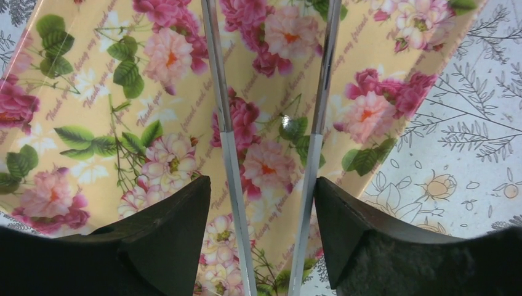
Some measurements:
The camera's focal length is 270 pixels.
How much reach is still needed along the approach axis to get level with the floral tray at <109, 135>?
33 mm.
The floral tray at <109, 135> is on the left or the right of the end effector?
Left.
